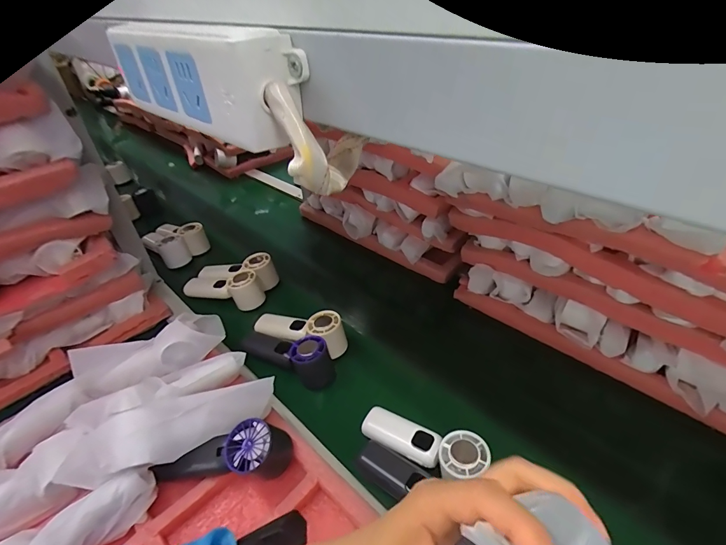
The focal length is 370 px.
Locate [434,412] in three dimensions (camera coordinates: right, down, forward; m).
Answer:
(0.138, 0.271, 0.713)

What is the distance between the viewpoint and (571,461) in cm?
64.4

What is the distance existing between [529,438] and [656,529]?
20.3cm

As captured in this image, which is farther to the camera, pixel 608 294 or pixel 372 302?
pixel 372 302

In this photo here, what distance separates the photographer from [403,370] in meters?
0.667

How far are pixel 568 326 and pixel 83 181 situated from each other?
72.7 centimetres

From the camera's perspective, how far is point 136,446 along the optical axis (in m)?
0.372

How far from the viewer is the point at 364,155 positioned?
0.709m

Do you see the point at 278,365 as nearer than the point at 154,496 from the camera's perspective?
No

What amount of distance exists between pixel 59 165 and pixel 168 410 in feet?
1.168

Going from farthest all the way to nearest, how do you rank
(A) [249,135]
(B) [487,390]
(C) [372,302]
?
(C) [372,302] → (B) [487,390] → (A) [249,135]

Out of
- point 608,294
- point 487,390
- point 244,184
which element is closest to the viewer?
point 608,294

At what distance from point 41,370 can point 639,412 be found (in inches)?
36.17

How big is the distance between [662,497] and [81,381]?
2.756ft

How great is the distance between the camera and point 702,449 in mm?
537

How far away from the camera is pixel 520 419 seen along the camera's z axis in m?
0.699

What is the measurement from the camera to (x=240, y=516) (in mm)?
393

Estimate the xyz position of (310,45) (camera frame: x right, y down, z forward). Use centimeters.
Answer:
(-2.5, -10.7, 17.4)

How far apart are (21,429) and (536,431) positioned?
769 millimetres

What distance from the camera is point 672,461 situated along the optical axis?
56.0cm

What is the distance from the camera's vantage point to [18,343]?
1.724 ft

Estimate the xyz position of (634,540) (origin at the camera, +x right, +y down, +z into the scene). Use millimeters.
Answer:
(419, 413, 569)

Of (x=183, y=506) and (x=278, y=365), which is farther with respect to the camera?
(x=278, y=365)
